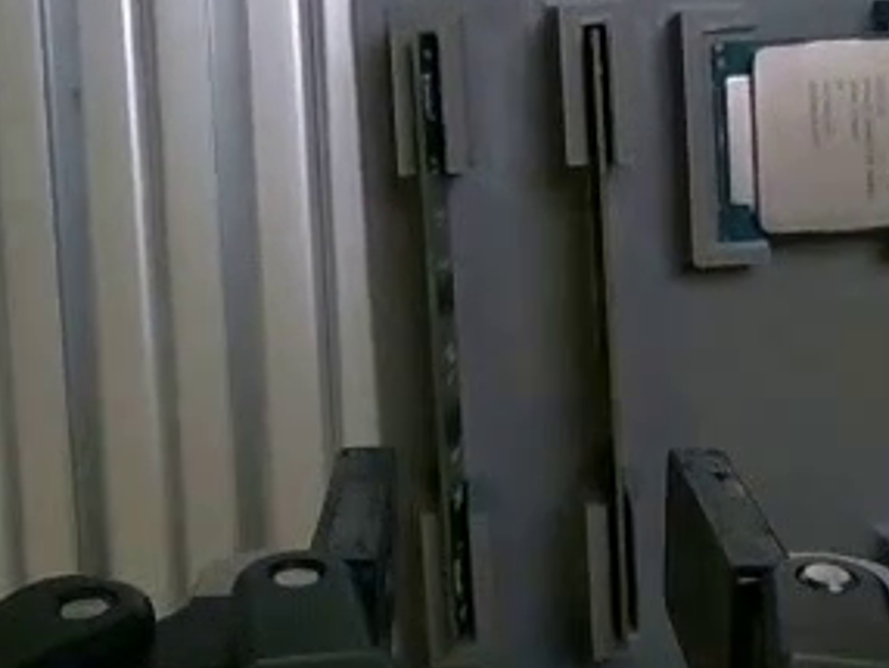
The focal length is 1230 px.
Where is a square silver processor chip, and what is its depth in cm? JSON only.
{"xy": [837, 104], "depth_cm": 26.9}
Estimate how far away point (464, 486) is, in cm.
28.1
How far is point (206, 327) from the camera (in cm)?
29.7
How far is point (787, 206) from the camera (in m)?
0.272
